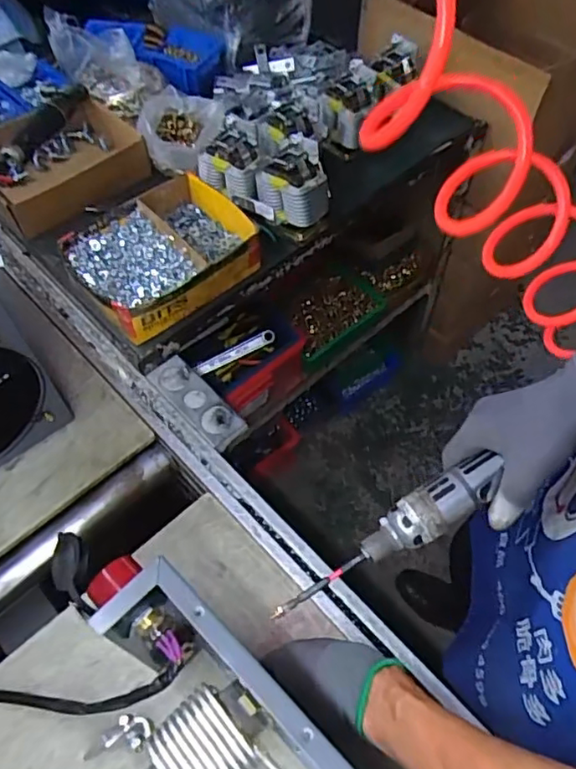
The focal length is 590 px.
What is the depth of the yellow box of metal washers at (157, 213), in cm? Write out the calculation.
Opposite edges: (100, 309), (246, 215)
Actual size ≈ 25.4 cm
Apparent size = √((246 - 100)² + (309 - 215)²) = 174 px
Distance from the camera = focal length · actual size / apparent size = 590 · 25.4 / 174 = 86.1 cm
